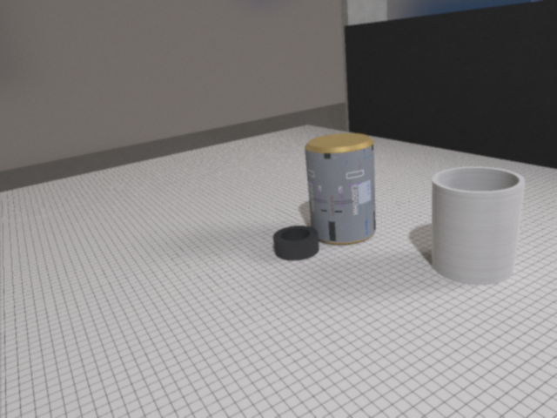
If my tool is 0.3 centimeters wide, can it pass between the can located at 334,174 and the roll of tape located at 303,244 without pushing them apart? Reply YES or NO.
YES.
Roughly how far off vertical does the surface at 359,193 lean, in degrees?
Around 0 degrees.
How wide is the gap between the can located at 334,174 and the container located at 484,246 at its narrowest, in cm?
Around 7.3 centimeters.
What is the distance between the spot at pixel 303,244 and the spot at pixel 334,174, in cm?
Around 7.9 centimeters.
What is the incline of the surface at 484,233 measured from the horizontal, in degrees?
Around 89 degrees.
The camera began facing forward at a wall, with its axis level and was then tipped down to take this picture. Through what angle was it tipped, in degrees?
Around 21 degrees.
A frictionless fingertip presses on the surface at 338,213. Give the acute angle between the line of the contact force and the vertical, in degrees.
Around 90 degrees.
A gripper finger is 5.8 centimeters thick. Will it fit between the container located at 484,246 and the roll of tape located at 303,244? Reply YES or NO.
YES.
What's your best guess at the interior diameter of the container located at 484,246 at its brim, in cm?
Around 6.6 centimeters.
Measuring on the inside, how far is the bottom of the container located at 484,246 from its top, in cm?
Around 8.4 centimeters.
